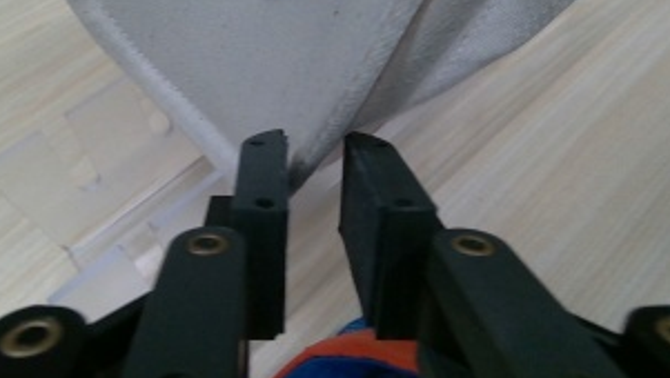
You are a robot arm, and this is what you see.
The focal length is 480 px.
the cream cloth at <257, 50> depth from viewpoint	6.1 inches.
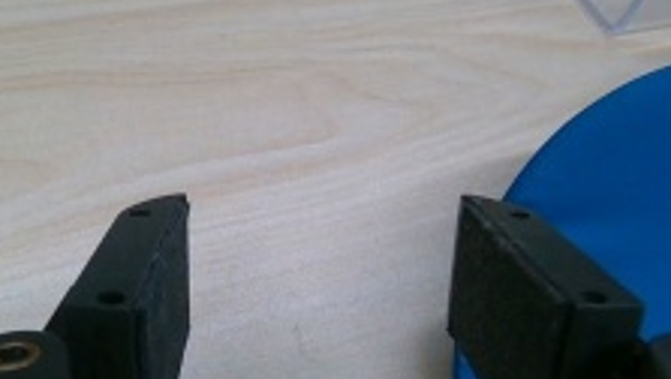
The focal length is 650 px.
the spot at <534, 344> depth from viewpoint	3.3 inches.
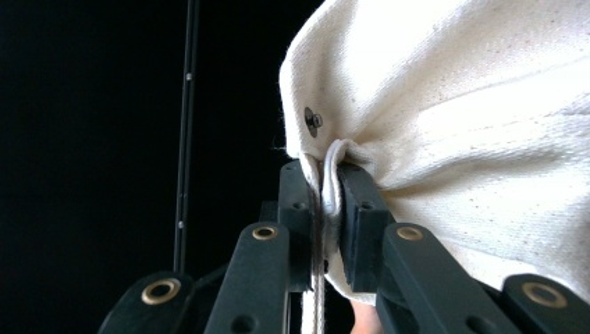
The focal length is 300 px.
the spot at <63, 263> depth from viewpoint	39.5 inches.
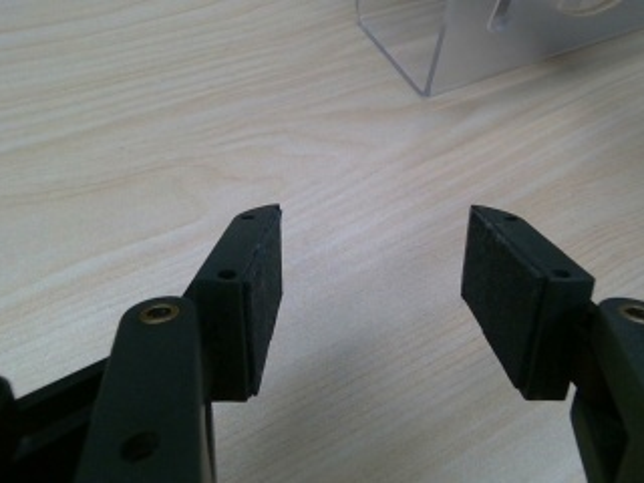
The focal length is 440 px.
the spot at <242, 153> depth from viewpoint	6.8 inches.
